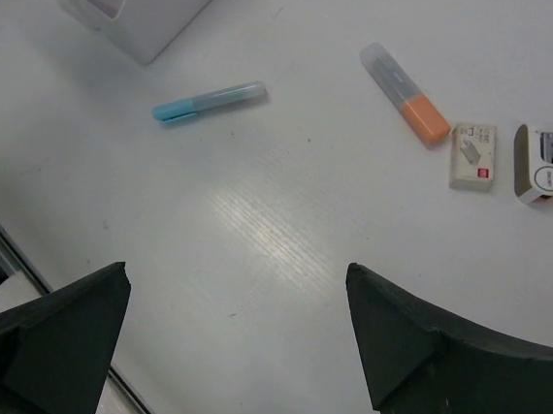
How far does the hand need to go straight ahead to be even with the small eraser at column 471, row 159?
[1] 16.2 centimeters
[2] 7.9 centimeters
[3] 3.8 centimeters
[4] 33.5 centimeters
1
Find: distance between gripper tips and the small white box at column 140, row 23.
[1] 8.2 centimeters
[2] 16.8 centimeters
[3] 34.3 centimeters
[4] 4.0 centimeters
3
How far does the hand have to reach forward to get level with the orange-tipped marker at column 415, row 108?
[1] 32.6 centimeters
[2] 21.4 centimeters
2
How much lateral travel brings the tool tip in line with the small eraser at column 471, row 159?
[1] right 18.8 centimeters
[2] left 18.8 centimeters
1
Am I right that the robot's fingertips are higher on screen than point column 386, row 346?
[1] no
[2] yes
2
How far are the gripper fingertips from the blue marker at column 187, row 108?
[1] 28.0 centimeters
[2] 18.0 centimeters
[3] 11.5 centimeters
1
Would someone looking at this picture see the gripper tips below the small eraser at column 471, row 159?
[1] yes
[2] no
1
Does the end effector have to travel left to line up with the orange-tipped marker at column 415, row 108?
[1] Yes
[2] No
2
